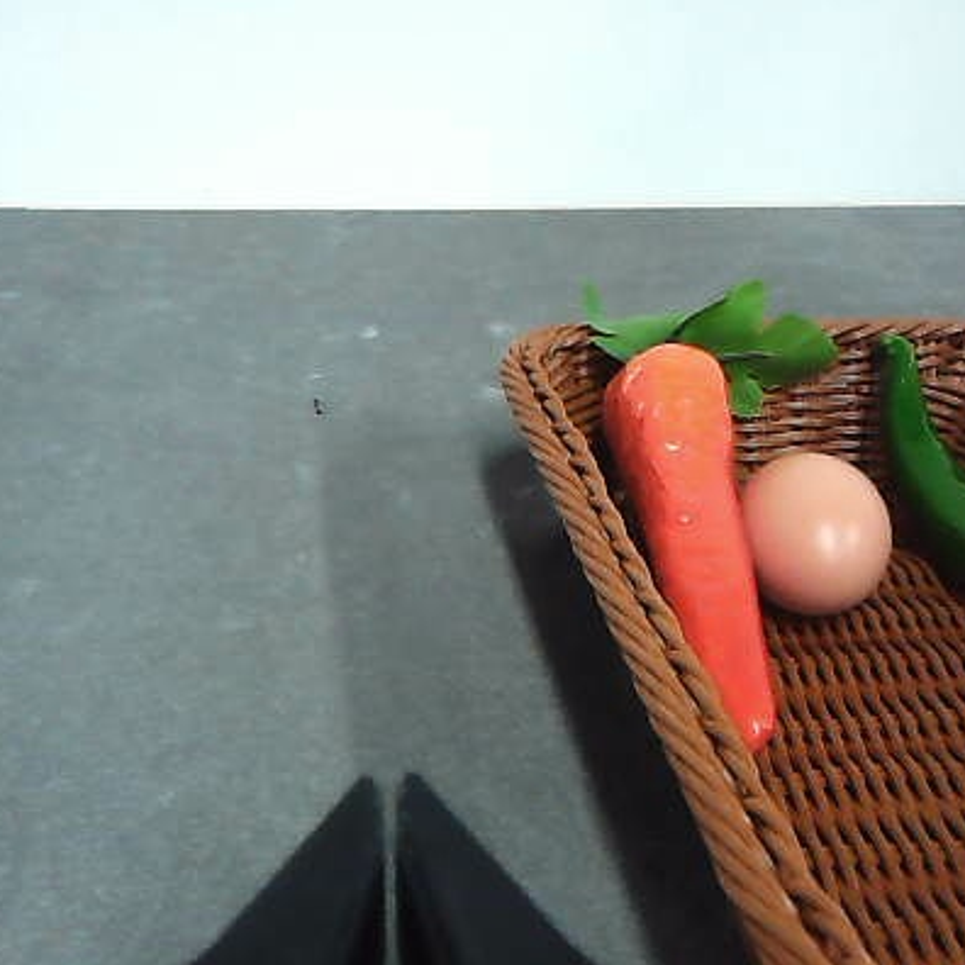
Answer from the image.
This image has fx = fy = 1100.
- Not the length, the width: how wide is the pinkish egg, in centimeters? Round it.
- 4 centimeters
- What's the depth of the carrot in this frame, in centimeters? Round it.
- 31 centimeters
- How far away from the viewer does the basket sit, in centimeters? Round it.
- 28 centimeters
